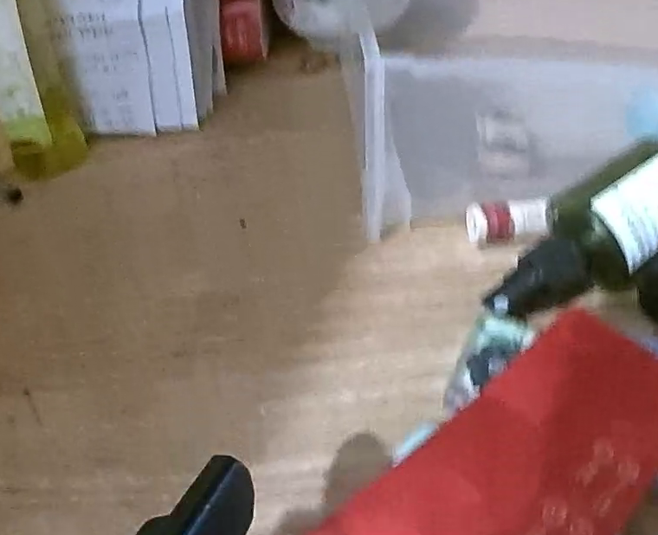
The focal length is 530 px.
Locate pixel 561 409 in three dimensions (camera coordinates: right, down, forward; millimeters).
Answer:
(62, 38, 130)

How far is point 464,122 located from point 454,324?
0.072 meters

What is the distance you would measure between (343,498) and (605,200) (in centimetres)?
12.8

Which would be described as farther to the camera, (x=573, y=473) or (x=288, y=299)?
(x=288, y=299)

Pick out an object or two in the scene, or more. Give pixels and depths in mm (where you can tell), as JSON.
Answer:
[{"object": "desk", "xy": [113, 319], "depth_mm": 200}, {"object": "clear bin", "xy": [598, 128]}, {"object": "dark green bottle", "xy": [633, 219], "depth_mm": 157}, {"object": "red box", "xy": [486, 526], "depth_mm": 108}]

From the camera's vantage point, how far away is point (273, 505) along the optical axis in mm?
144

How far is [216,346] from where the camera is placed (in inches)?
7.31

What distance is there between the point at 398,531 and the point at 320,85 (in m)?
0.270

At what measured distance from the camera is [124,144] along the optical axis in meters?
0.290

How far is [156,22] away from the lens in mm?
242

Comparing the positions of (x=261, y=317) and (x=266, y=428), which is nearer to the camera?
(x=266, y=428)

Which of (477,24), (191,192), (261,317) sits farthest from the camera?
(477,24)

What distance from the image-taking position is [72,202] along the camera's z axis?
0.843ft

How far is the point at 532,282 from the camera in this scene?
0.556ft

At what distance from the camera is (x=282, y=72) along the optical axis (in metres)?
0.332

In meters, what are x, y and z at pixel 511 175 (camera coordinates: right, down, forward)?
(0.070, -0.037, 0.199)

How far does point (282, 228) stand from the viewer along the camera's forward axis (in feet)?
0.739

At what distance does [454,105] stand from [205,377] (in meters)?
0.125
